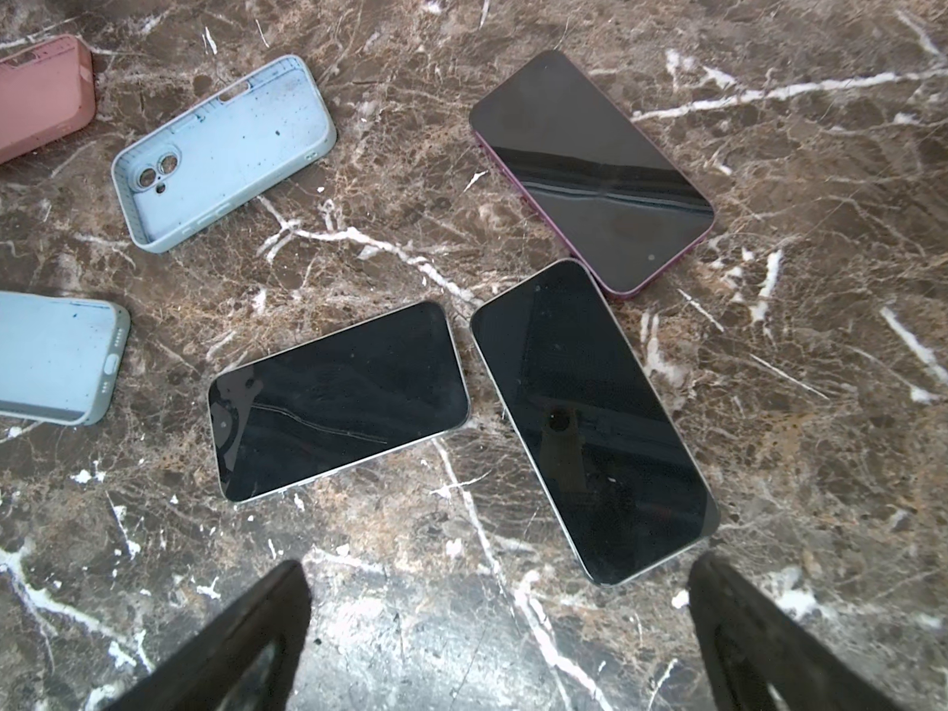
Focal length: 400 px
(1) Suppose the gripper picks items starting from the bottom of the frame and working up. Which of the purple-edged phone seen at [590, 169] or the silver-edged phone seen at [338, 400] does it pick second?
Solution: the purple-edged phone
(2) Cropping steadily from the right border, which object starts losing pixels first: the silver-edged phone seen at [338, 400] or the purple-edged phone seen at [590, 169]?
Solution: the purple-edged phone
